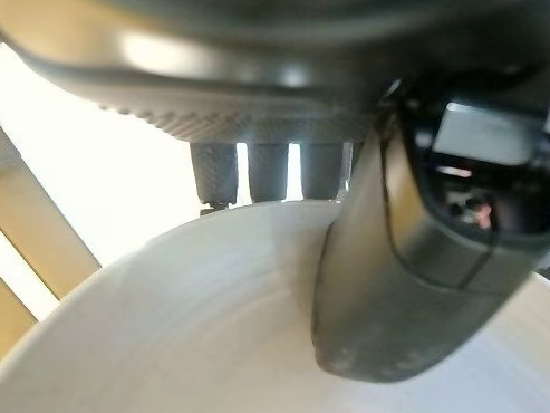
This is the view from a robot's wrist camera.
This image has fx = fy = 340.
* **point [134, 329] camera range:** 8.3 centimeters
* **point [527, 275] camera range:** 4.9 centimeters
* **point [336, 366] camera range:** 8.4 centimeters
